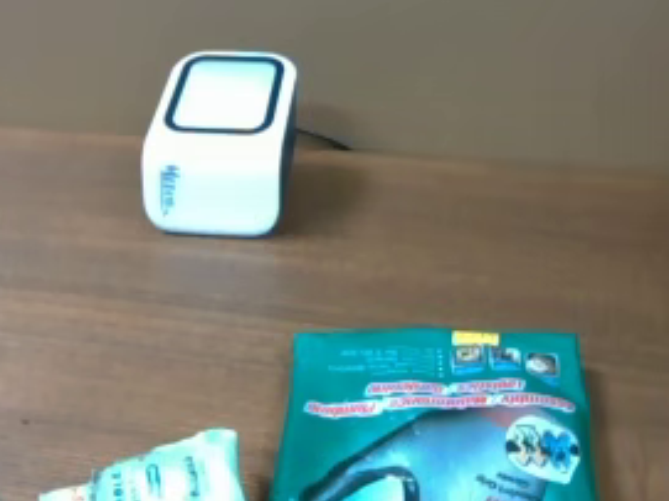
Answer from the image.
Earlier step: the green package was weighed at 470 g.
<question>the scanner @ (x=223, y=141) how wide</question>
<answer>approx. 0.094 m</answer>
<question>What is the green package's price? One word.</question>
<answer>Unknown</answer>
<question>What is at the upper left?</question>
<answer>A white scanner</answer>
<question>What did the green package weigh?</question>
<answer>The green package weighed 470 g.</answer>
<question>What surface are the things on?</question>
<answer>They are on a brown, wood-look surface.</answer>
